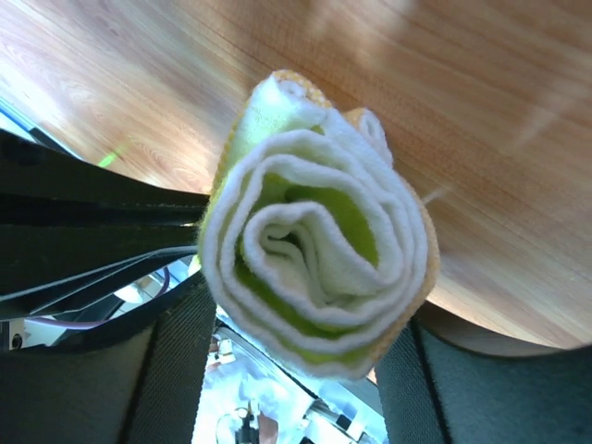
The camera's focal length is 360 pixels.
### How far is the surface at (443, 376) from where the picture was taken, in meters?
0.069 m

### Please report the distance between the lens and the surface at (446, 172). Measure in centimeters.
8.9 cm

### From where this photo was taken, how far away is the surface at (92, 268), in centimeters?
9.9 cm

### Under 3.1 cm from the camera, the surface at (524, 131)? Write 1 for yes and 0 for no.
0

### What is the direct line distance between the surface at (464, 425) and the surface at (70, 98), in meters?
0.290 m

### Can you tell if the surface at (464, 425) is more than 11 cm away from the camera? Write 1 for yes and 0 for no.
0

